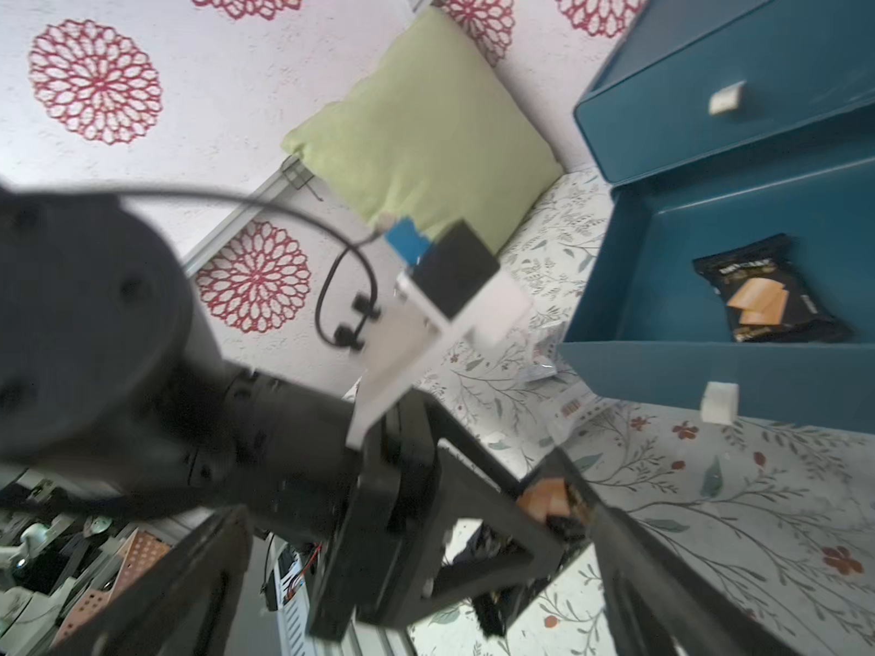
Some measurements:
Q: How far does the drawer at (822, 58) sit to either side of the jaws?
A) right 21.9 centimetres
B) left 21.9 centimetres
A: A
Q: How far does the black cookie packet at (775, 310) sit to either side of the jaws?
A) right 22.0 centimetres
B) left 22.0 centimetres
A: A
Q: How far forward of the tool tip is the drawer at (822, 58), along the tool axis?
A) 17.8 centimetres
B) 93.6 centimetres
C) 53.8 centimetres
D) 31.0 centimetres
A: A
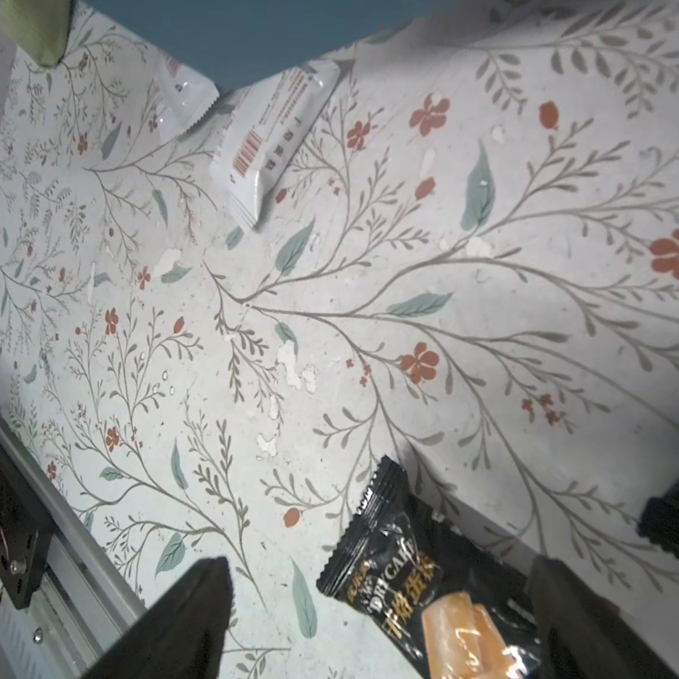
Q: How far does the black cookie packet at (445, 599) sit to either side of the jaws?
A) left 2.1 centimetres
B) right 2.1 centimetres
A: B
Q: How far forward of the tool tip is the black cookie packet at (445, 599), along the tool axis?
A: 2.1 centimetres
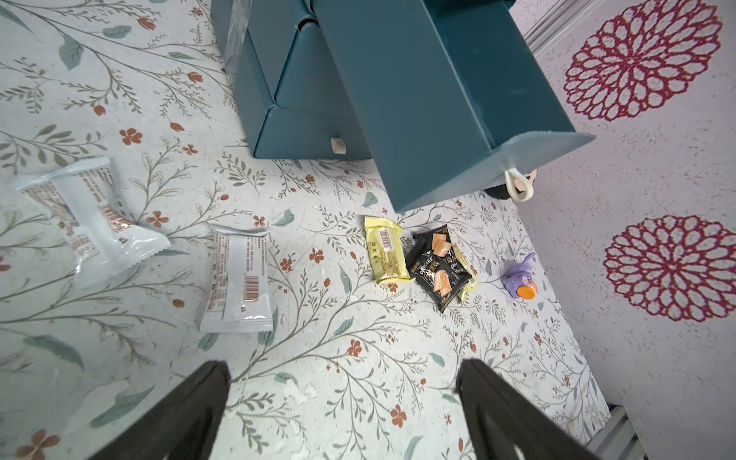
Q: How far does the whitish packet at (78, 192) sit to either side of the jaws?
A) right 18.6 centimetres
B) left 18.6 centimetres
A: B
Q: How far forward of the tool tip is the small purple plastic toy, along the tool axis?
A) 28.1 centimetres
B) 14.0 centimetres
A: A
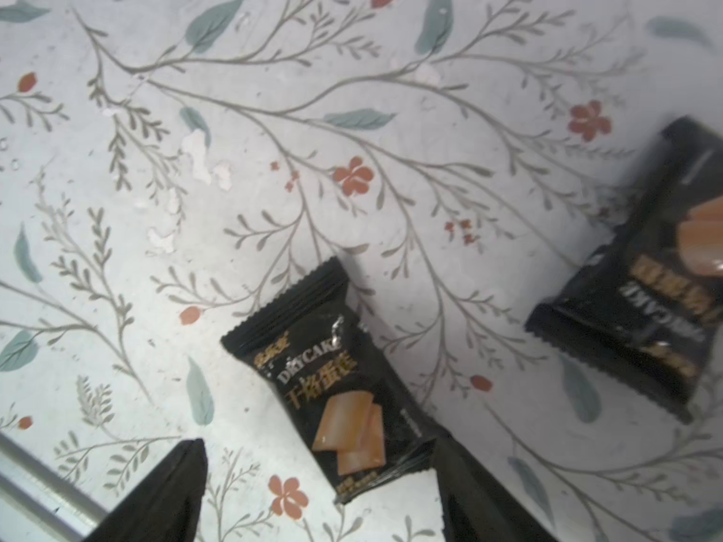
Q: How far does the black cookie packet at (367, 432) sit to either side of the jaws?
A: right 1.7 centimetres
Q: How far forward of the tool tip is the black cookie packet at (367, 432), along the tool axis?
A) 3.4 centimetres
B) 1.8 centimetres
A: B
